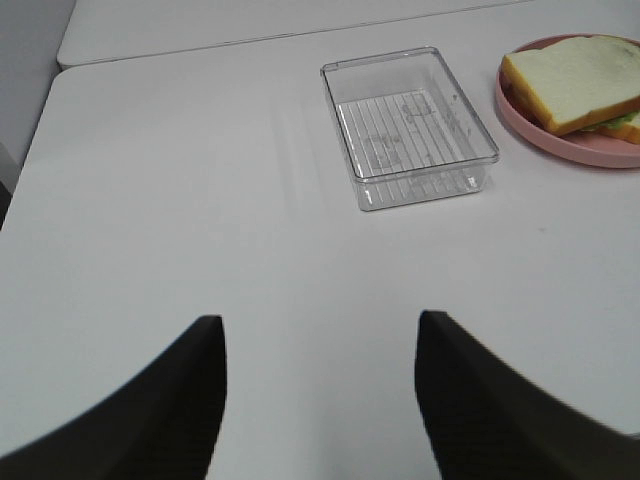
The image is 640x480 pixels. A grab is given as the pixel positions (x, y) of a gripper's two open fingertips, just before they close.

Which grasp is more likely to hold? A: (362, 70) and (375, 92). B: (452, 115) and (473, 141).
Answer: A

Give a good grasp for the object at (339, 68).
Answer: [[330, 147], [353, 143]]

